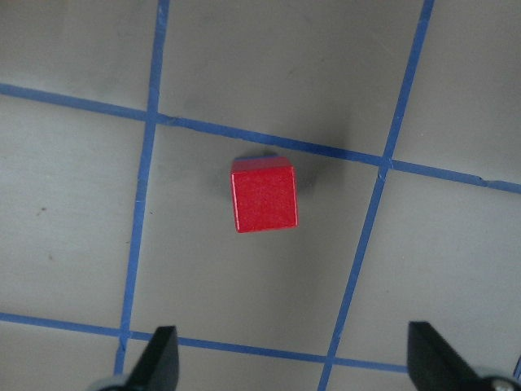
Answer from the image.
Prompt: Looking at the wrist camera feed, what's the up/down separation between the red block and the gripper's pointing line, in meters?
Response: 0.054 m up

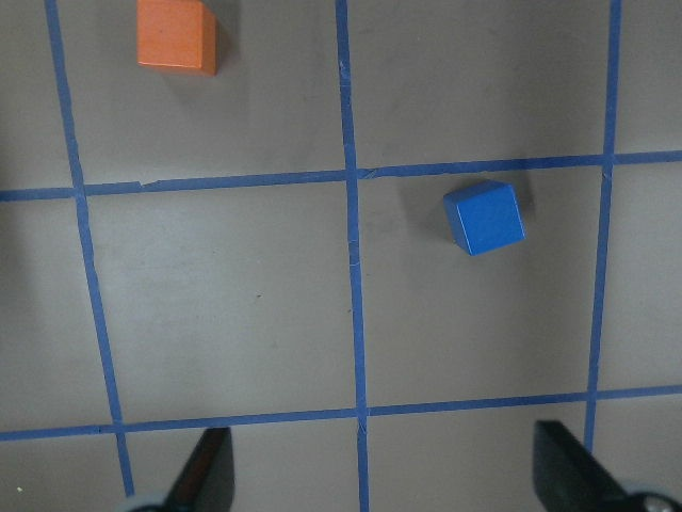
Prompt: Looking at the wrist camera feed, what's the up/down separation between the blue block and the gripper's pointing line, in meters?
Response: 0.066 m up

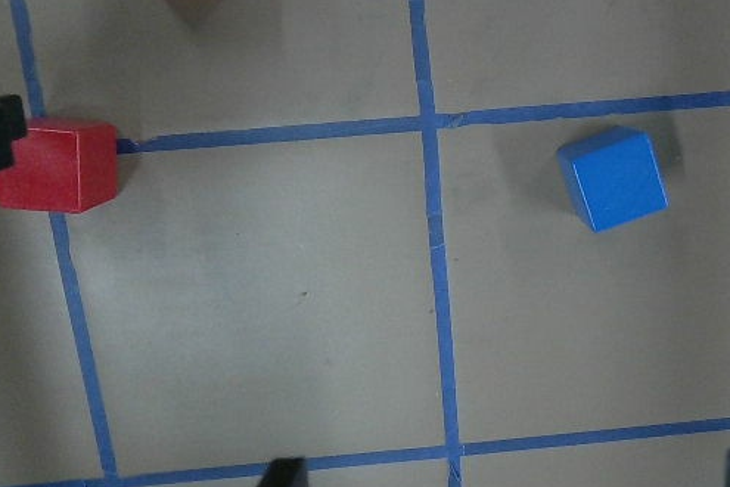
Prompt: Looking at the wrist camera feed, what's the up/down separation between the red block at 64,170 and the gripper's pointing line, in meters?
Response: 0.064 m up

